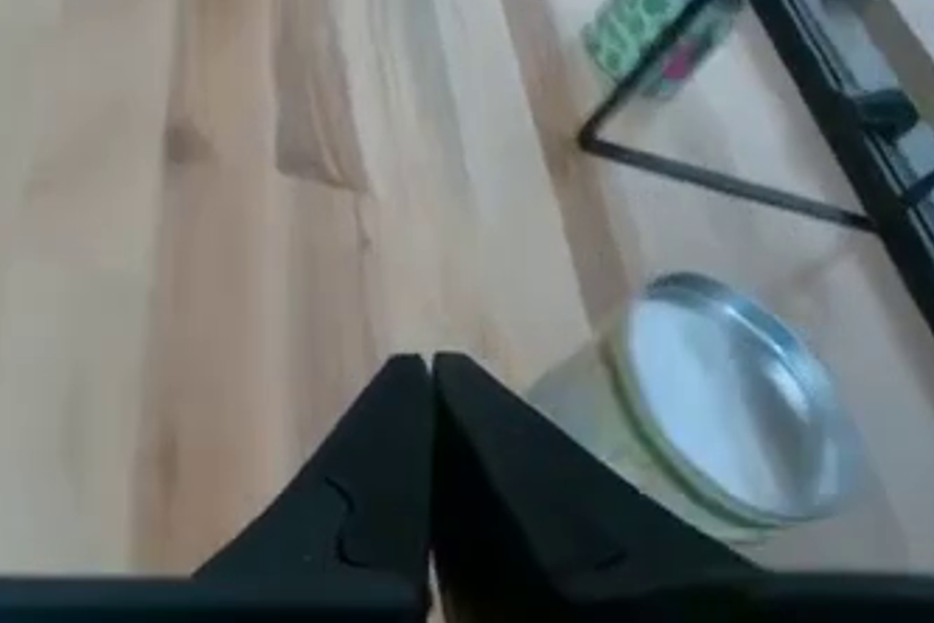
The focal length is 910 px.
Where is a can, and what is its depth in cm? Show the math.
Location: (696, 394)
Edges: (609, 326), (835, 506)
Size in the image = √((835 - 609)² + (506 - 326)²) = 289 px
Actual size ≈ 6.4 cm
Distance = focal length × actual size / size in the image = 910 × 6.4 / 289 = 20.2 cm
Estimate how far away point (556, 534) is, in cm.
6.4
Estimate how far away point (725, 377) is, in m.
0.219
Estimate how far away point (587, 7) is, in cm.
52.4
